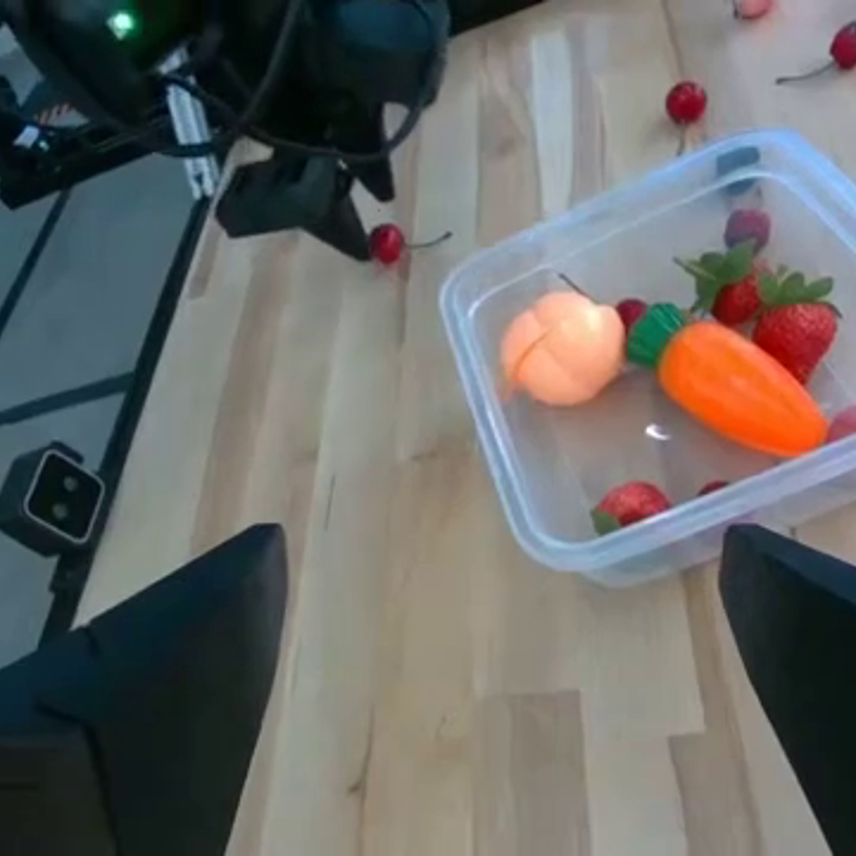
Prompt: To spot the round peach-orange fruit located at 564,348 near the end of an edge-to-edge sweep of the photo, should the sweep begin at the right or left edge?
Response: Left.

Prompt: If the arm must stay on the far side of the orange carrot from the round peach-orange fruit located at 564,348, which side of the orange carrot should it be on, left or right?
Response: Right.

